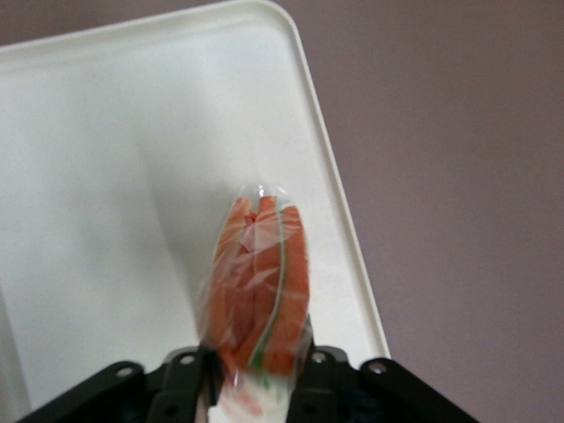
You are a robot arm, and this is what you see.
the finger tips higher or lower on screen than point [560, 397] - Higher.
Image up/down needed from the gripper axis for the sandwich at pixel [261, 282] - Up.
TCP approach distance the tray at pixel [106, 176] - 4 inches.
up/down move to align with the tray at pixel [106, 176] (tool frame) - Up: 3 inches.
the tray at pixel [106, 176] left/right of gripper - Left.
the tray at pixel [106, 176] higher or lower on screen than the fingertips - Higher.
